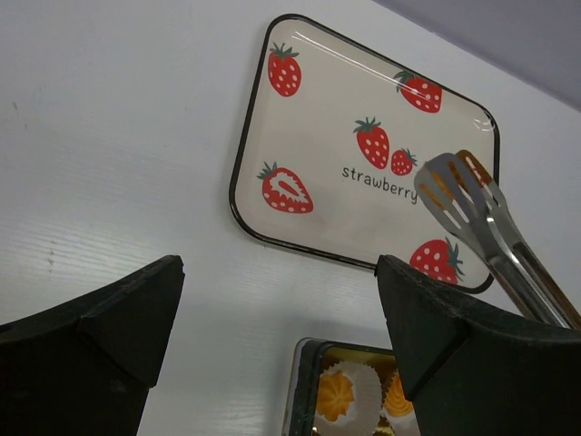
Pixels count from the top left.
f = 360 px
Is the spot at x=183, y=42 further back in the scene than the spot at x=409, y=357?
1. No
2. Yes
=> 2
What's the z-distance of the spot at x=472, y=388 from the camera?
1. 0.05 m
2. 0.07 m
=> 2
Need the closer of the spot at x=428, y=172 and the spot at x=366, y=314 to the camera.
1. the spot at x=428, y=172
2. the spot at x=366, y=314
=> 1
